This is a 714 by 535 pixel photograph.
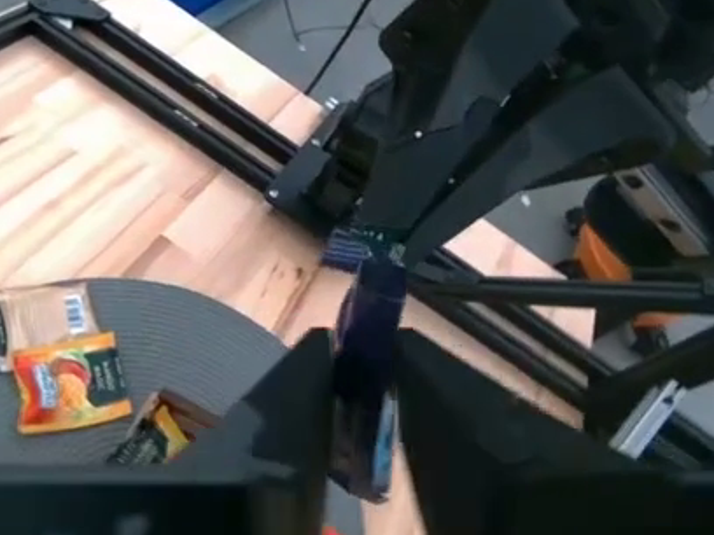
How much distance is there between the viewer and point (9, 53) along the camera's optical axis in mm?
534

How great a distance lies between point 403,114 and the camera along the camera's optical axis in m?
0.148

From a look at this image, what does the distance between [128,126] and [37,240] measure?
0.167m

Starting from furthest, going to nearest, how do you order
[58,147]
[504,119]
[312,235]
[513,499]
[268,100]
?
[268,100] > [312,235] > [58,147] > [504,119] > [513,499]

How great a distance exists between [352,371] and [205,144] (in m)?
0.526

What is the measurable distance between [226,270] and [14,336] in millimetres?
187

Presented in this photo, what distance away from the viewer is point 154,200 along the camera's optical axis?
52.4 cm

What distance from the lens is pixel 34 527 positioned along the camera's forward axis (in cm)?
3.4

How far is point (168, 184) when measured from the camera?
0.542m

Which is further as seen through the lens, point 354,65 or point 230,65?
point 354,65

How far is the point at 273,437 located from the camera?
6.4 cm

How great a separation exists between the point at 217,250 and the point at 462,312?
0.266 m

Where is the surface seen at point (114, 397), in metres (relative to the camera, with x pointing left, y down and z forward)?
(0.180, 0.097, 0.408)

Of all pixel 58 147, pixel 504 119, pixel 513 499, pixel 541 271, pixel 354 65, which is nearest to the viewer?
pixel 513 499

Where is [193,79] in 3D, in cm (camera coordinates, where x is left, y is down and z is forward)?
(18.1, -20.8, 60.9)

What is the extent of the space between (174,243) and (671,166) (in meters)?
0.426

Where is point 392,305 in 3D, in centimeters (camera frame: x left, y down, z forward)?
(-0.6, 0.7, 10.2)

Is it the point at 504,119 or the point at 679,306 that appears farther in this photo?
the point at 679,306

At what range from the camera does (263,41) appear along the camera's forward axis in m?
2.152

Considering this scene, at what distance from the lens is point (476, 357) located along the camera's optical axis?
24.03 inches

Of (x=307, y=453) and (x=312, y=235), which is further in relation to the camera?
(x=312, y=235)

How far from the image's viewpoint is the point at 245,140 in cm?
60.8

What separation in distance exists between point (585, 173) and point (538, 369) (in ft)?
1.625
